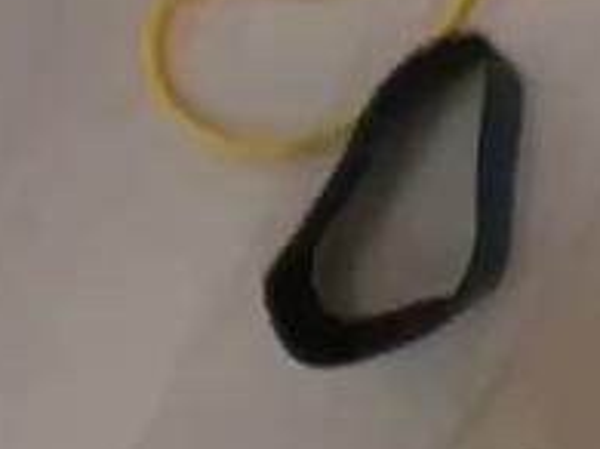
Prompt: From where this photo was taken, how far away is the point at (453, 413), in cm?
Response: 16.1 centimetres

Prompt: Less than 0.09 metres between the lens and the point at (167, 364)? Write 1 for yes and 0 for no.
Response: 0

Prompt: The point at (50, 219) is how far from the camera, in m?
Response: 0.185 metres

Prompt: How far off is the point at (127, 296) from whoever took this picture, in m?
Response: 0.181 metres

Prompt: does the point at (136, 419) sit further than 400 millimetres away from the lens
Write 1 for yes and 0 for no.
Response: 0

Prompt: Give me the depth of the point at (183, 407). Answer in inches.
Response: 7.0 inches

